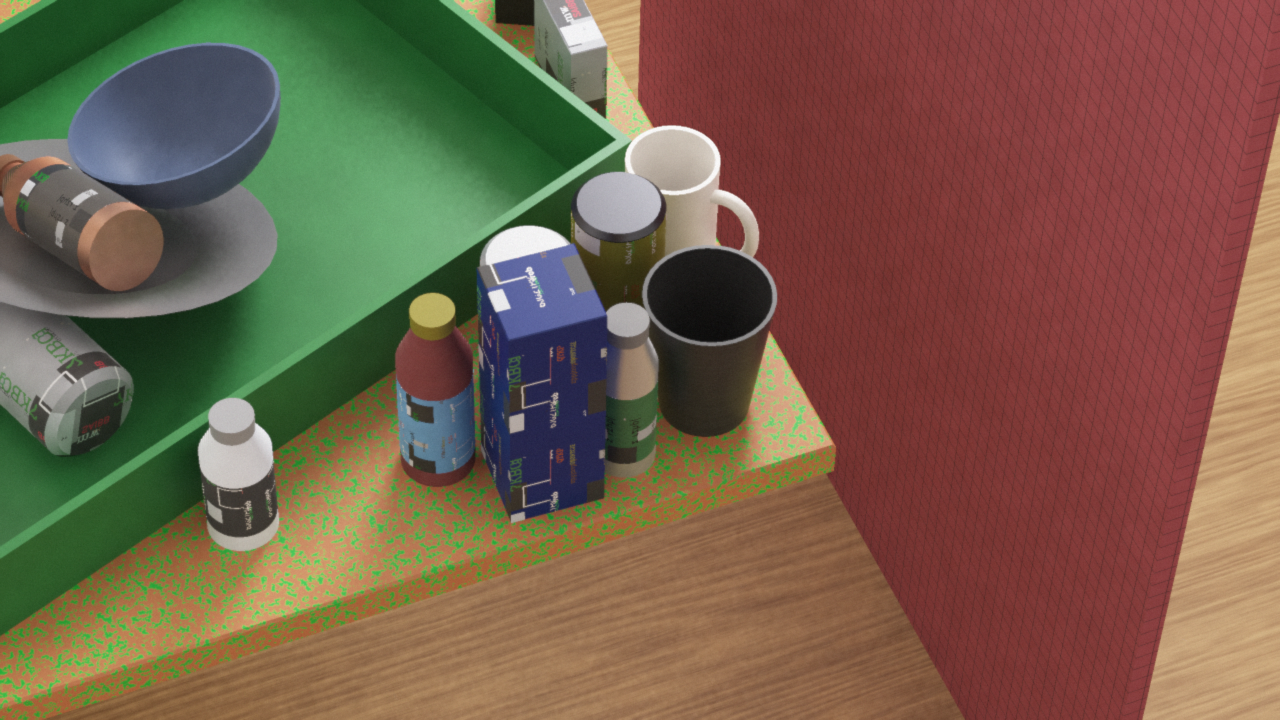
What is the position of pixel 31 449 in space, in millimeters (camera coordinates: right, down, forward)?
(-420, 62, 2403)

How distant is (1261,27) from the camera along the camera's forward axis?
2270mm

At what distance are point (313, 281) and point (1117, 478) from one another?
65.9 cm

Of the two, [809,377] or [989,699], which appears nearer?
[989,699]

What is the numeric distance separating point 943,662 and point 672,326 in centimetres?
90.7

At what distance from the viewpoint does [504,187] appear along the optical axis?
101.27 inches

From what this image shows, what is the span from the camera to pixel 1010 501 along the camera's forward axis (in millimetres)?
2953

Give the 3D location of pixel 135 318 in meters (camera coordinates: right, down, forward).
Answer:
(-0.359, -0.030, 2.483)

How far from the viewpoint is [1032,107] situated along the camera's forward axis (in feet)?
8.748

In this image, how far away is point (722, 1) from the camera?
330.1cm

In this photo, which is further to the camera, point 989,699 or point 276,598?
point 989,699

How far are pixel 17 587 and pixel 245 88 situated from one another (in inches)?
16.93

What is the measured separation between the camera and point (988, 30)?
2.705 metres

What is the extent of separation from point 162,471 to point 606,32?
5.143 feet

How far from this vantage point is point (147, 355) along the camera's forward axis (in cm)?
246.0

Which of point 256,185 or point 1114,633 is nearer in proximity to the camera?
point 256,185

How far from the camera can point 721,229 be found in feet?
11.515
